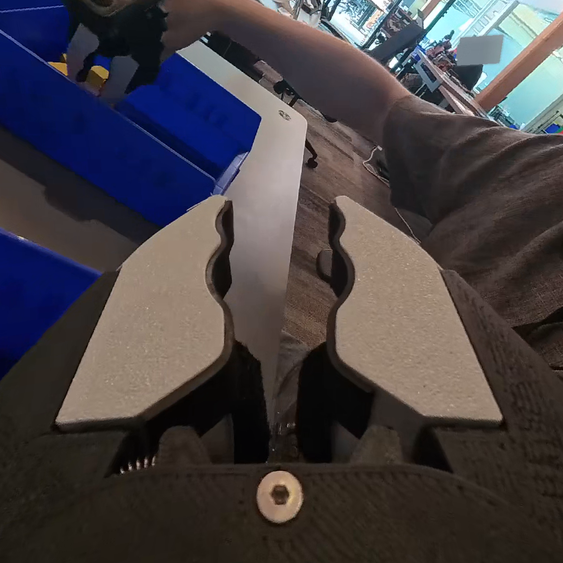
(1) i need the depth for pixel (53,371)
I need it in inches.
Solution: 2.9
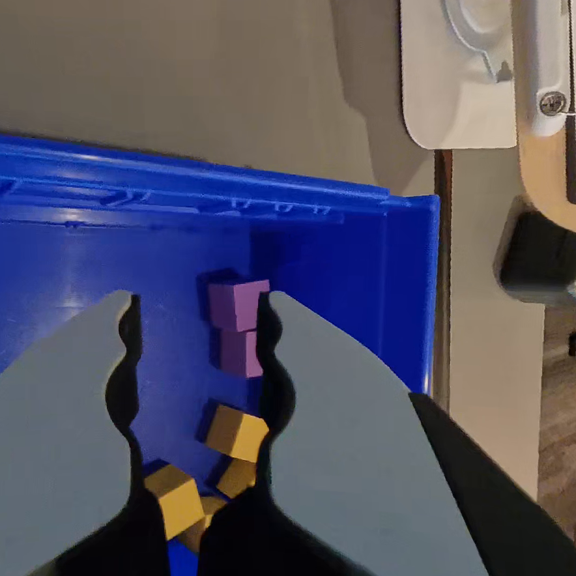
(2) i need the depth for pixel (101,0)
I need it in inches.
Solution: 10.0
